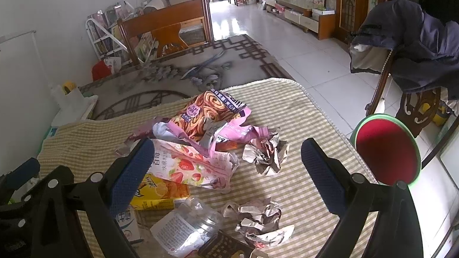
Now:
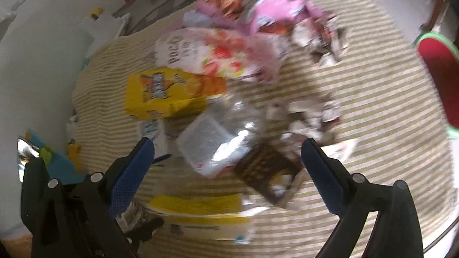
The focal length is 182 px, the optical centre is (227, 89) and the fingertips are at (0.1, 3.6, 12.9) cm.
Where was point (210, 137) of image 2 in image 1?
[181, 229]
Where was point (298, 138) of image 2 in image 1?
[248, 229]
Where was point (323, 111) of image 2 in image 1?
[266, 210]
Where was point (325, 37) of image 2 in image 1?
[269, 152]
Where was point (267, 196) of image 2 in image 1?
out of view
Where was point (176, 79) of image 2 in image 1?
[147, 182]
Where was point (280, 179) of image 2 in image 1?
[238, 257]
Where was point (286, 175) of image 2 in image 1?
[242, 254]
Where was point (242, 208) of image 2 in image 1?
out of view
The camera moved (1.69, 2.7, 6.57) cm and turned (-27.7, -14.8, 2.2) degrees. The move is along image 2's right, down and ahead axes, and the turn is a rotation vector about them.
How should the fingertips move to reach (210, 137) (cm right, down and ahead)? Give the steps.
In image 1: (181, 229)
Lens distortion: too large to triangulate
Depth ≈ 17.0 cm
Right of the camera = (x − centre x) × depth ÷ focal length = (210 − 227) × 17.0 ÷ 182 = -1.6 cm
Down from the camera = (y − centre y) × depth ÷ focal length = (137 − 89) × 17.0 ÷ 182 = 4.5 cm
From the fingertips = (right, down, depth) − fingertips = (-1.6, 4.5, 17.0) − (0.1, 3.6, 12.9) = (-1.7, 0.9, 4.1) cm
Between the fingers? no
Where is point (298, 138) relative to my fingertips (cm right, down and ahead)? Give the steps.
In image 1: (248, 229)
Lens distortion: too large to triangulate
Depth ≈ 14.7 cm
Right of the camera ≈ 6.2 cm
Down from the camera ≈ 4.3 cm
From the fingertips = (right, down, depth) − fingertips = (6.2, 4.3, 14.7) − (0.1, 3.6, 12.9) = (6.1, 0.7, 1.8) cm
Between the fingers? no
